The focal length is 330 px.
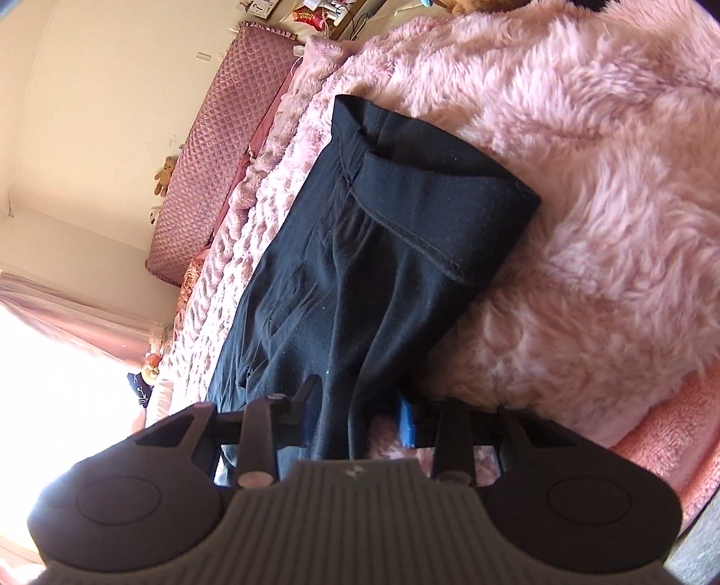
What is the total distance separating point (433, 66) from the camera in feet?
0.631

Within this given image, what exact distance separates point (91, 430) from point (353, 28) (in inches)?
114.71

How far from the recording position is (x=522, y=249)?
96 millimetres

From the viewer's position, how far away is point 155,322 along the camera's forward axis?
6.550ft

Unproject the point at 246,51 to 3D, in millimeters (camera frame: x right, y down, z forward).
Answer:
(-652, -1458, 1505)

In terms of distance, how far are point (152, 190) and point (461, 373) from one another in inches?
108.28

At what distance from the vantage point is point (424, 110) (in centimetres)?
19.7

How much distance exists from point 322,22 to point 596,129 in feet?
5.976

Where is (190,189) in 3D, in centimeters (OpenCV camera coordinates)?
(-113.6, -75.4, 200.0)

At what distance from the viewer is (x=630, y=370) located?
68 millimetres

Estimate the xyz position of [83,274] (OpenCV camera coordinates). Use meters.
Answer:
(-2.015, -0.191, 1.874)

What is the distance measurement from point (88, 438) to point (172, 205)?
5.982ft

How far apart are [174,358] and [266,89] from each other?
159.0cm

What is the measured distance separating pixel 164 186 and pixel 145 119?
539mm

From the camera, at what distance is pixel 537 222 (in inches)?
3.73

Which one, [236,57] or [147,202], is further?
[147,202]

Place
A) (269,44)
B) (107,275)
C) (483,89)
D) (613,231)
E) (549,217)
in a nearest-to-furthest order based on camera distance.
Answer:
(613,231) < (549,217) < (483,89) < (269,44) < (107,275)

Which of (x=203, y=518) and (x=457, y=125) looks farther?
(x=457, y=125)

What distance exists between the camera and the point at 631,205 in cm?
6.9

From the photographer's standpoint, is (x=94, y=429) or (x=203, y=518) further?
(x=94, y=429)

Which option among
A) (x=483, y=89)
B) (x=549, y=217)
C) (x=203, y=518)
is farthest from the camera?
(x=483, y=89)

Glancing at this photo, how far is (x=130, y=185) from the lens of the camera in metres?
2.067

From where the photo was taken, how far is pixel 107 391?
1871 mm
